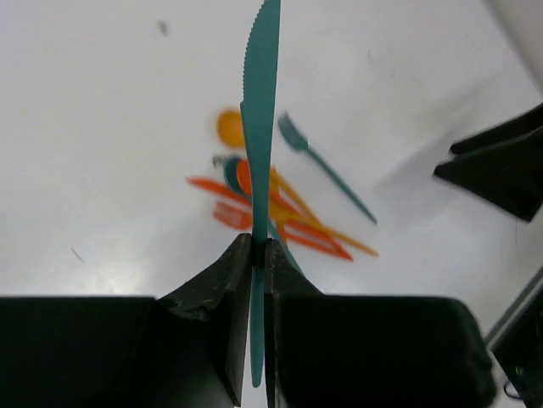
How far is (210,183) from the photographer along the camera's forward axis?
363mm

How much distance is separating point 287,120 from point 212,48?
121 millimetres

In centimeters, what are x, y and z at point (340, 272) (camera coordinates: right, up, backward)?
(8.2, -7.7, -39.3)

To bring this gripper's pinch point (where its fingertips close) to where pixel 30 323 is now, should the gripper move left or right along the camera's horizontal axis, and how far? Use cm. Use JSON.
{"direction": "left", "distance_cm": 1.8}

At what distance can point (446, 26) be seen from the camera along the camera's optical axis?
52.3cm

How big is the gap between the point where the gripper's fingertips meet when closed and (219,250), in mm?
211

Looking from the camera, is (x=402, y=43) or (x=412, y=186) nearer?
(x=412, y=186)

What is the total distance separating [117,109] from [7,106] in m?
0.096

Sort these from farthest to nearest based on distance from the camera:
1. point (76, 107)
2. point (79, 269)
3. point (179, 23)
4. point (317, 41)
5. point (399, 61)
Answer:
point (399, 61), point (317, 41), point (179, 23), point (76, 107), point (79, 269)

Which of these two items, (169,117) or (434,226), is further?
(434,226)

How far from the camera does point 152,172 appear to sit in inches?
13.59

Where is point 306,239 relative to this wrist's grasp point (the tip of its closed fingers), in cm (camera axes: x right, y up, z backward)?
(4.6, -2.0, -23.2)

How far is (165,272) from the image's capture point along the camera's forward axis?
0.333 m

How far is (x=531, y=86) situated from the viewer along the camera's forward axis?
562mm

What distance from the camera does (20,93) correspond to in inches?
12.55

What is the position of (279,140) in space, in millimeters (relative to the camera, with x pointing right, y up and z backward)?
(10, 79, -398)

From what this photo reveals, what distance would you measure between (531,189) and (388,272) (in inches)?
7.82

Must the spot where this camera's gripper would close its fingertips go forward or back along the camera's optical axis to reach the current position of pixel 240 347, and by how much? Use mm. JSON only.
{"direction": "back", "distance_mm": 43}

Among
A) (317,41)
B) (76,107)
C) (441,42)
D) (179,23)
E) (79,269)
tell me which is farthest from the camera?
(441,42)

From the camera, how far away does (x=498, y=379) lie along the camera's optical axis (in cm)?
43.3

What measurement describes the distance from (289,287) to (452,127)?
1.642ft

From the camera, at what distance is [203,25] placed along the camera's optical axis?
39.2cm

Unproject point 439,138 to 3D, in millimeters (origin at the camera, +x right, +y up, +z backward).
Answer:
(242, 99, -478)

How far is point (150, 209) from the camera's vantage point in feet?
1.111

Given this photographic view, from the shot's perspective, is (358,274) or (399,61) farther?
(399,61)

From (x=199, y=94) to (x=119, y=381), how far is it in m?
0.379

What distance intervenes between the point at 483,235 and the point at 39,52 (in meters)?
0.588
